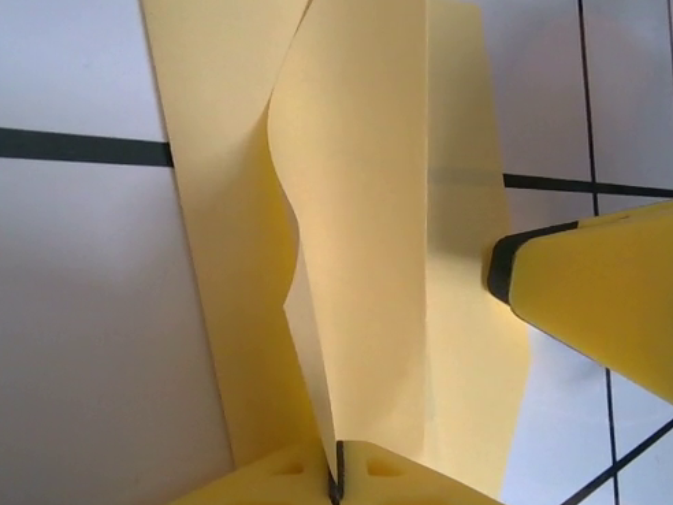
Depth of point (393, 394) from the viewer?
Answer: It's about 4.4 in away.
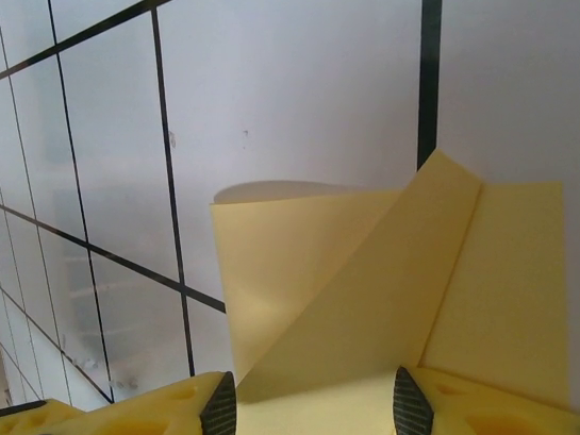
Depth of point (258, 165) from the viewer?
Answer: It's about 4.6 in away.
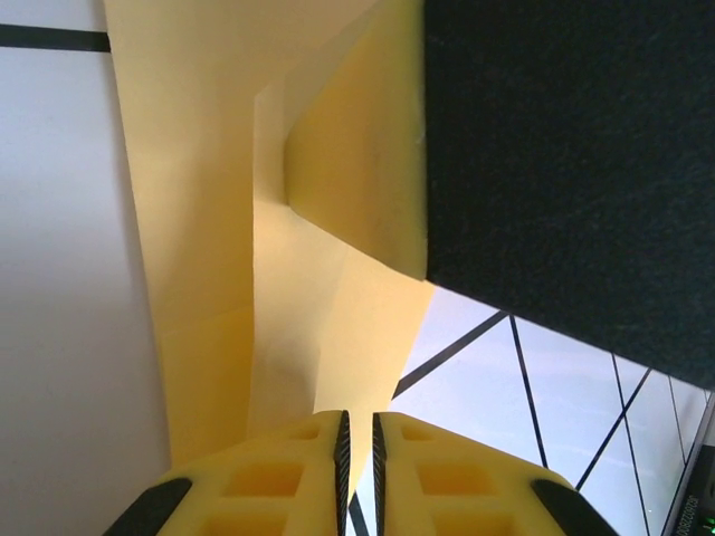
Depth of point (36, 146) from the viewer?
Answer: It's about 3.1 in away.
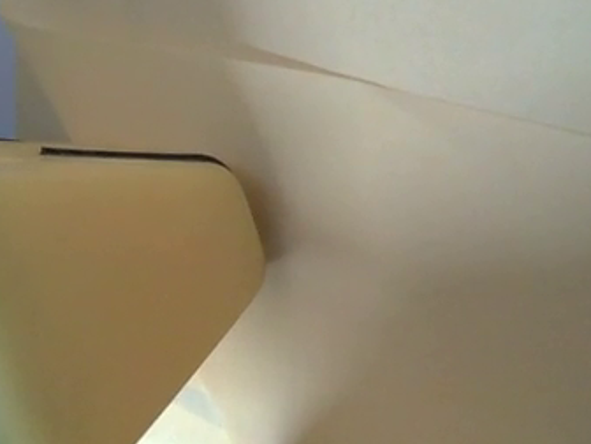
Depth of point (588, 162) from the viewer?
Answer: It's about 2.5 in away.
